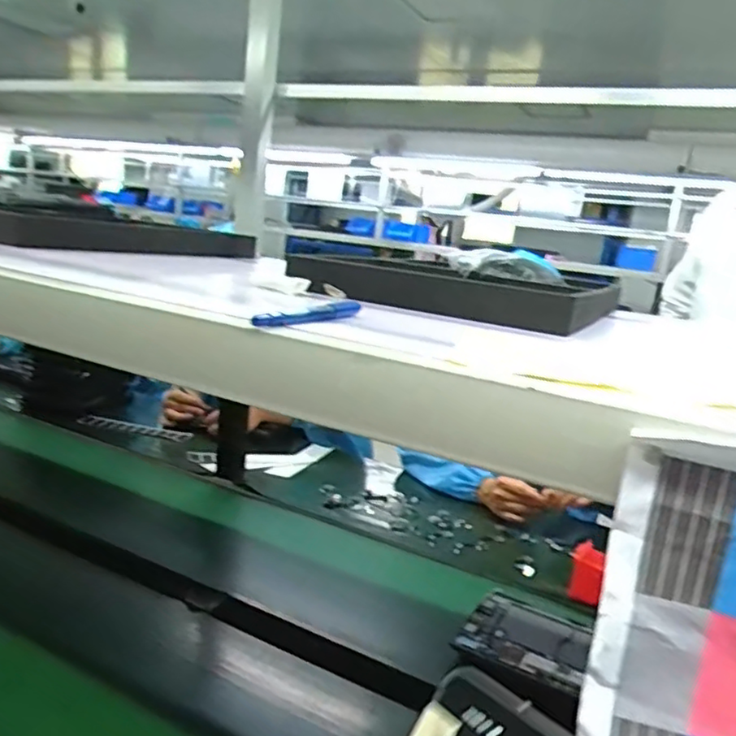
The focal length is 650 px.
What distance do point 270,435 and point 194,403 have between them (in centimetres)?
17.8

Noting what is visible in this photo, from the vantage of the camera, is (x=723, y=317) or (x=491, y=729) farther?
(x=723, y=317)

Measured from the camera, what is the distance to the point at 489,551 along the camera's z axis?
1143 millimetres

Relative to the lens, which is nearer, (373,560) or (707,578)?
(707,578)

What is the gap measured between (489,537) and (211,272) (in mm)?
682

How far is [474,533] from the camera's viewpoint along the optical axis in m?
1.204

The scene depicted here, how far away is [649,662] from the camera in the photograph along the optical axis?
0.314 meters

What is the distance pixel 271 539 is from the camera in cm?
116.3

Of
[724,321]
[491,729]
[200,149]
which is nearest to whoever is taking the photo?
[491,729]

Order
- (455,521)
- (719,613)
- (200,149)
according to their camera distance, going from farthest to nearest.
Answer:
(200,149) > (455,521) > (719,613)

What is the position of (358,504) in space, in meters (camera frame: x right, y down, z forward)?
(-0.018, 0.258, 1.237)

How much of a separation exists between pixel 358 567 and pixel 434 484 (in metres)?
0.314

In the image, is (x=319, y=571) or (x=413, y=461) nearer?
(x=319, y=571)

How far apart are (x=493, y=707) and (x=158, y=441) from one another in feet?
4.133

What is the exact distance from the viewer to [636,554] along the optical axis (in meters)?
0.315

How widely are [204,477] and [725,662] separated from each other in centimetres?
98.2

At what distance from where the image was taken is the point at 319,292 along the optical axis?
0.641m

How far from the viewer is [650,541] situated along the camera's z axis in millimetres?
314

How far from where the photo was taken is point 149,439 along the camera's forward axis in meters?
1.371

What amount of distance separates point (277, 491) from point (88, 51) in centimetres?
181.4

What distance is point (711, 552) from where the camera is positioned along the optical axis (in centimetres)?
30.4

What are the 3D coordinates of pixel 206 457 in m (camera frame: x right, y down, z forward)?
(-0.310, 0.173, 1.252)

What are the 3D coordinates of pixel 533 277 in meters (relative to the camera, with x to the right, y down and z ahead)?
(0.220, -0.120, 0.866)
